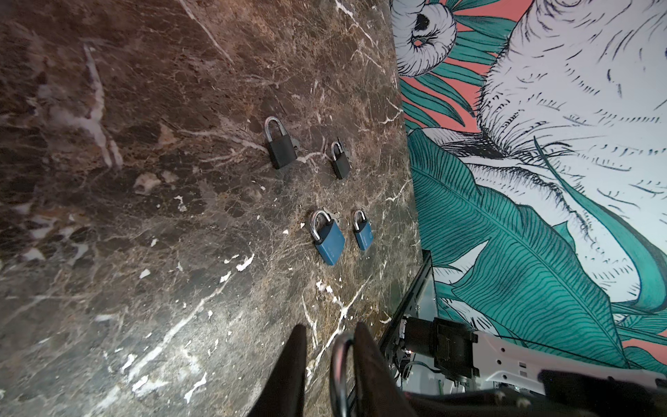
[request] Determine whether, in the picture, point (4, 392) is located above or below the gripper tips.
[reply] below
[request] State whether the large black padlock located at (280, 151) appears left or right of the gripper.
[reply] left
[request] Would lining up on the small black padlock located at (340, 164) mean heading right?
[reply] yes
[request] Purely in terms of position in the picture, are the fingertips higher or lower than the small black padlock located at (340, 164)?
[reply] lower
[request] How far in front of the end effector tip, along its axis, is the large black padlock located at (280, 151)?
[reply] approx. 19.1 cm
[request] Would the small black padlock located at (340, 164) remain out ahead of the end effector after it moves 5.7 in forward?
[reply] yes
